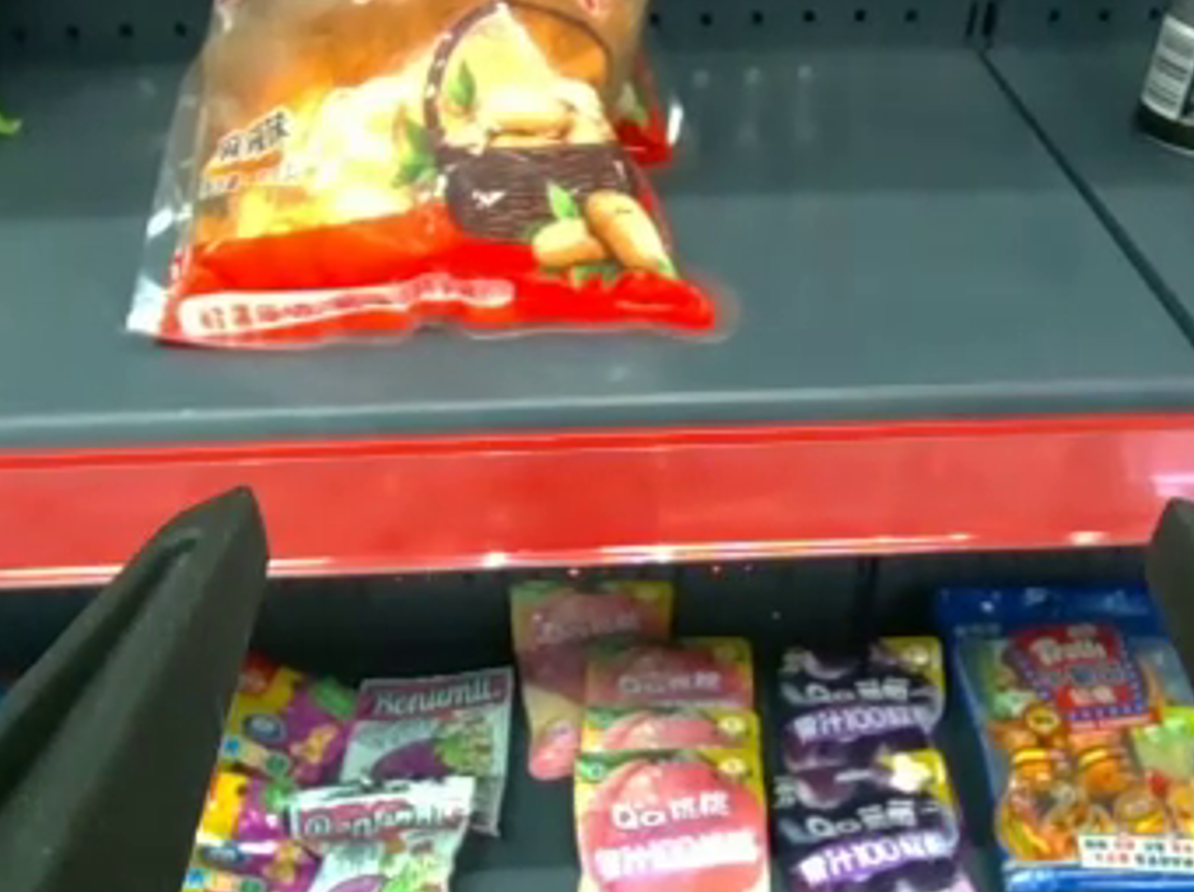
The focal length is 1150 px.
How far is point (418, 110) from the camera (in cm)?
34.9
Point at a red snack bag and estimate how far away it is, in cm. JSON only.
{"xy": [407, 187], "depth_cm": 35.2}
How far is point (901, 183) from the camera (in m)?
0.449
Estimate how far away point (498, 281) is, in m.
0.364
